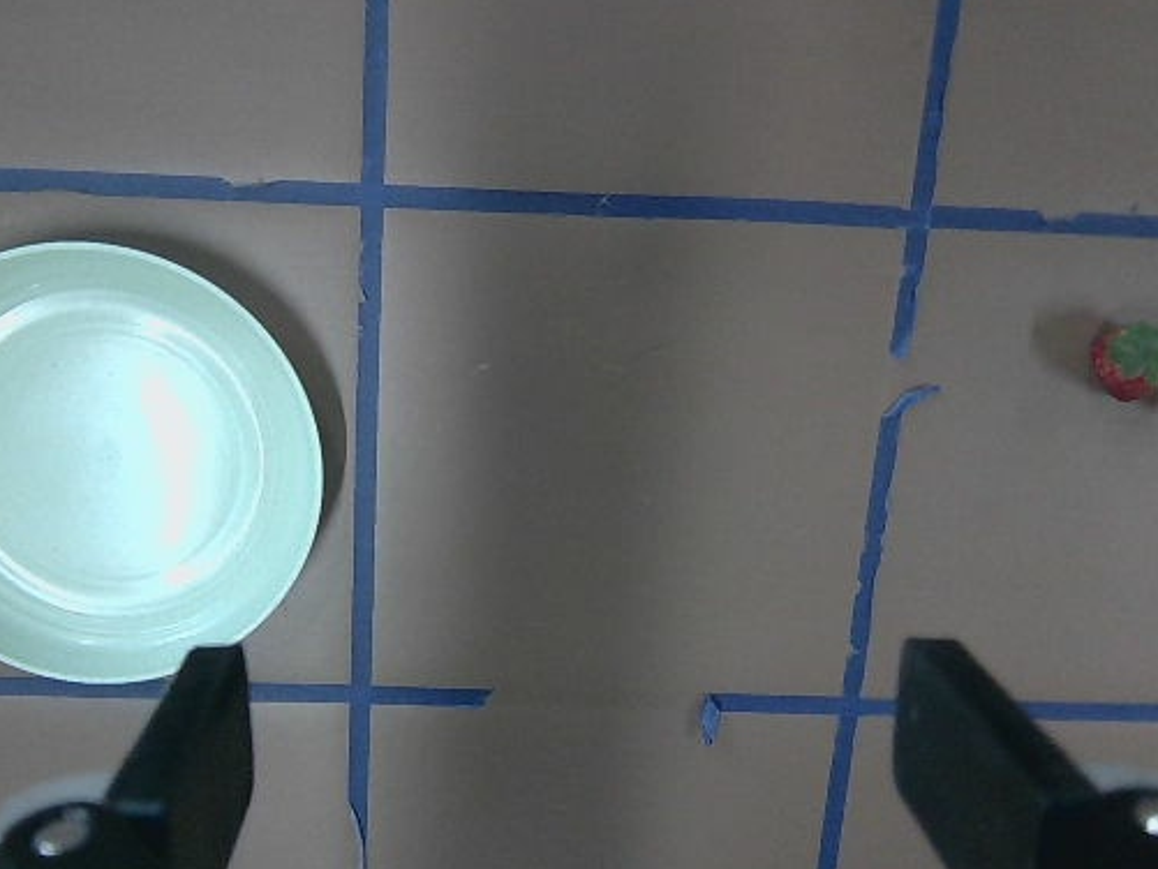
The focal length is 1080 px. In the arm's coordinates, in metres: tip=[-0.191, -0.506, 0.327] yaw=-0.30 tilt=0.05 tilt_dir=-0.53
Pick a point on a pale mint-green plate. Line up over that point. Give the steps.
Pale mint-green plate: at (86, 463)
Spot straight below the gripper: (500, 338)
Gap right in the image ≈ -0.185 m
Gap up in the image ≈ -0.050 m
Image right, in the arm's axes = (cos(yaw), sin(yaw)) = (cos(-0.30), sin(-0.30)) = (0.955, -0.296)
Image up, in the arm's axes = (-sin(yaw), cos(yaw)) = (0.296, 0.955)
Move = gap right * image right + gap up * image up = -0.185 * (0.955, -0.296) + (-0.050) * (0.296, 0.955) = (-0.191, 0.007) m
Goal = tip + move = (-0.191, -0.506) + (-0.191, 0.007) = (-0.382, -0.499) m
Length of the move = sqrt((-0.191)^2 + 0.007^2) = 0.191 m
Lined up before the move (within 0.02 m)? 0.191 >= 0.02, so no
